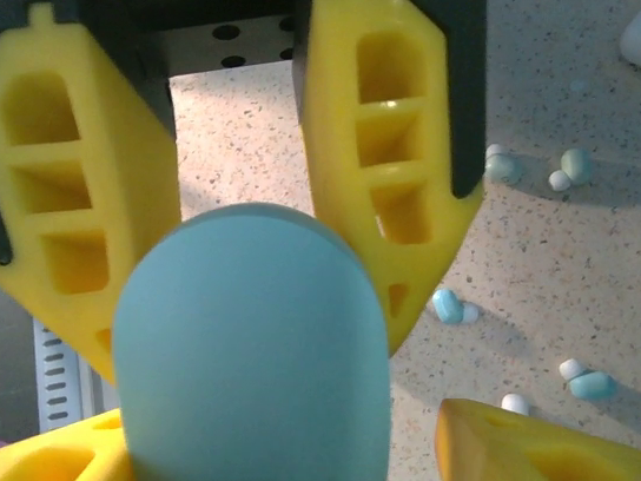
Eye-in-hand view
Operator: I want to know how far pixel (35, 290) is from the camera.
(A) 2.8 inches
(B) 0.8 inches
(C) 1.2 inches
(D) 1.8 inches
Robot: (A) 2.8 inches
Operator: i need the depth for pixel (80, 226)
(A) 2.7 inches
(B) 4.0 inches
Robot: (A) 2.7 inches
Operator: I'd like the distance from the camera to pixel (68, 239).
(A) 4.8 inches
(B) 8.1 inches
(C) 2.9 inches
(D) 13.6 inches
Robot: (C) 2.9 inches
